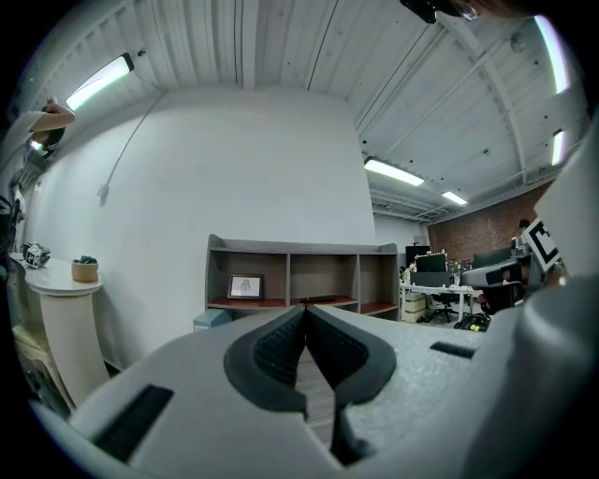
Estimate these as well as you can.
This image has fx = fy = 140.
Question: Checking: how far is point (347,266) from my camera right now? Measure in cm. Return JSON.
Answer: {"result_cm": 65.8}

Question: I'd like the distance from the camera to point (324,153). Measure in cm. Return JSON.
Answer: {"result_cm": 83.9}

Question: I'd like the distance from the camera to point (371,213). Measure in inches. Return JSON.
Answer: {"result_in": 32.3}

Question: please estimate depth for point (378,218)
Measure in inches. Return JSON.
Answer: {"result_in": 147.7}

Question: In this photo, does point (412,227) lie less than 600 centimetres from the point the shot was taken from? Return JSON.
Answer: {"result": true}

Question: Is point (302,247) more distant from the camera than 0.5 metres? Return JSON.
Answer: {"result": true}

